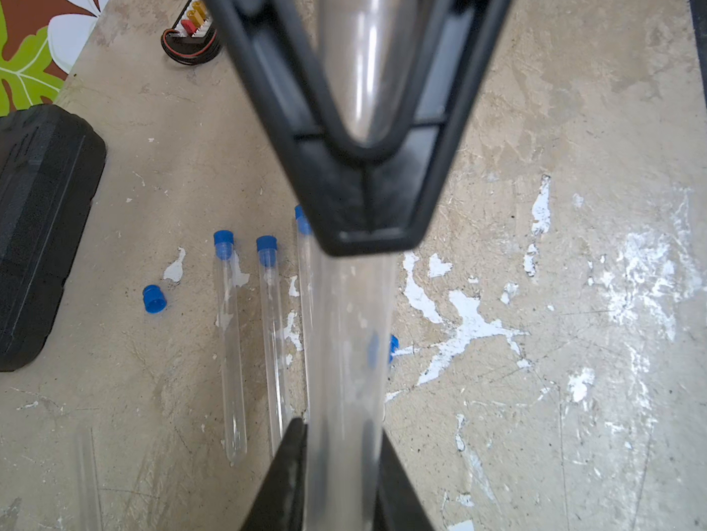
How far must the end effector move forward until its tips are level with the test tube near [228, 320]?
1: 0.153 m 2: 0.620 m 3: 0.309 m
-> 1
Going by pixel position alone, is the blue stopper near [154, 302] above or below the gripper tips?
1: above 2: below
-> 1
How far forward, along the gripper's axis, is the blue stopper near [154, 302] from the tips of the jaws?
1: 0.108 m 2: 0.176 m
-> 2
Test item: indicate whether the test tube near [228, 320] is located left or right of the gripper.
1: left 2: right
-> 1
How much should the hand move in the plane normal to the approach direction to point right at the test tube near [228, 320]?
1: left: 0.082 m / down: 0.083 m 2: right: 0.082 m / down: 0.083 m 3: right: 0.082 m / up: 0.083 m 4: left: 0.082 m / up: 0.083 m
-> 1
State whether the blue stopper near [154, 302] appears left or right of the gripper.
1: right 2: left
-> 2
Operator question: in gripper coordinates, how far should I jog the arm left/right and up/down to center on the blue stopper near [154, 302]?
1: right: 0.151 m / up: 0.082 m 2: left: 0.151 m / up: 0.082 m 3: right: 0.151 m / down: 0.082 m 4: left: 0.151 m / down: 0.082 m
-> 4
